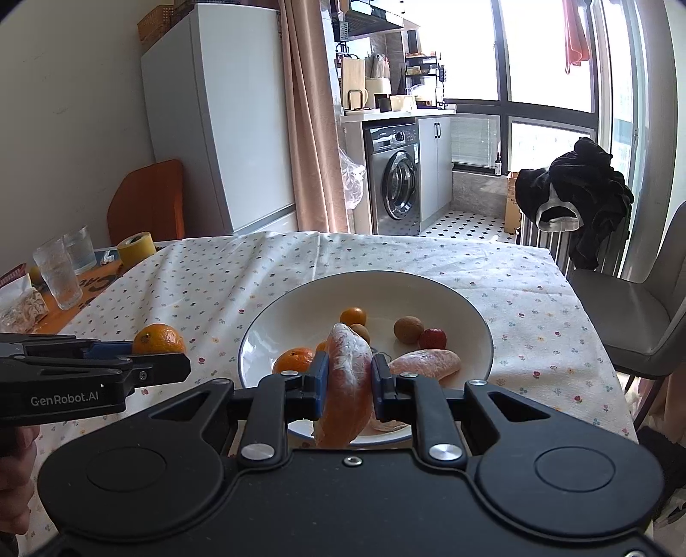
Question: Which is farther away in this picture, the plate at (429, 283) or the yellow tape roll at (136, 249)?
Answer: the yellow tape roll

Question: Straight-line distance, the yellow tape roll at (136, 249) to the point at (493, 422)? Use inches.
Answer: around 25.6 inches

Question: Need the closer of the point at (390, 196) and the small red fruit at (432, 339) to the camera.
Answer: the small red fruit at (432, 339)

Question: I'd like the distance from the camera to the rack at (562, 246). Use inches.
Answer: around 39.3 inches

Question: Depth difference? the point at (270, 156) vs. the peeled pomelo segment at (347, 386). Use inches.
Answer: around 39.8 inches

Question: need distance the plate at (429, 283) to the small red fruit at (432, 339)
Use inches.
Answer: around 2.7 inches

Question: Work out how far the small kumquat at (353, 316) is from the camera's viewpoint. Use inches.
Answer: around 11.9 inches

